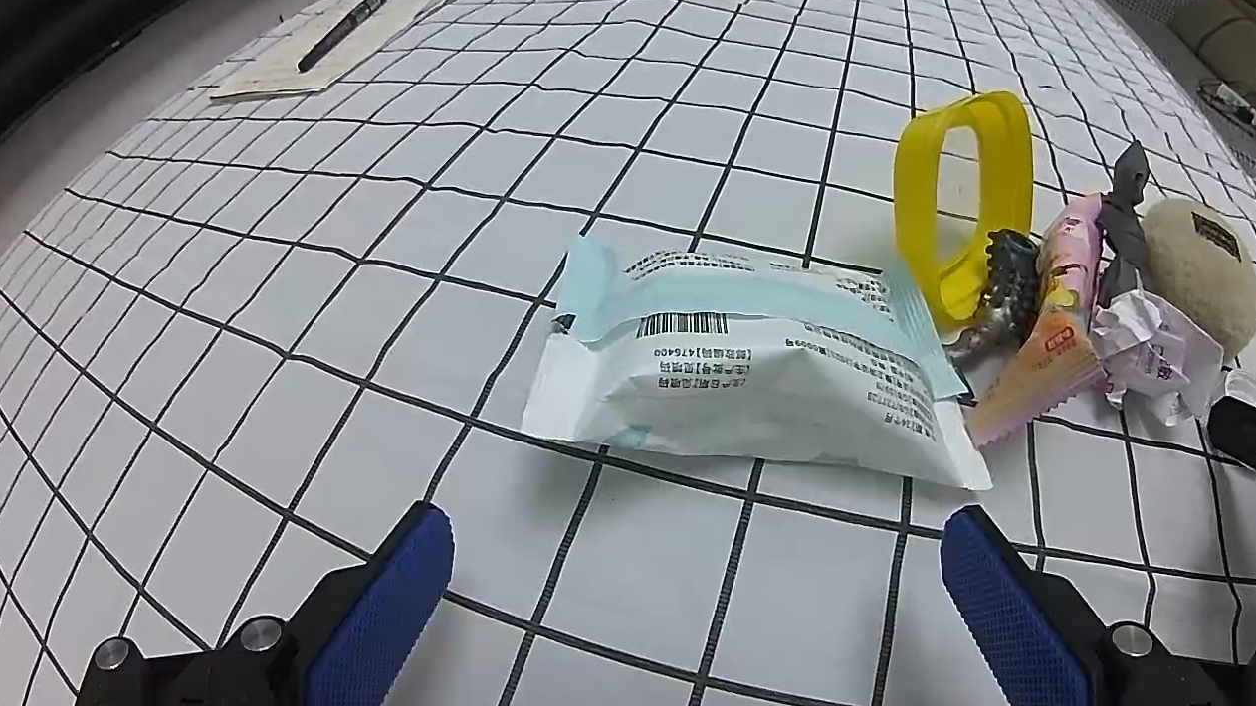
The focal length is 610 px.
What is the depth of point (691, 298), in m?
0.14
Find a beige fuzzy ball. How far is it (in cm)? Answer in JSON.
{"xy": [1203, 270], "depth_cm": 16.3}
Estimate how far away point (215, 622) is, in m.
0.11
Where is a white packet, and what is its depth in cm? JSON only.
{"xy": [684, 351], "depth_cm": 12.8}
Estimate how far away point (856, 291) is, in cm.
15.9
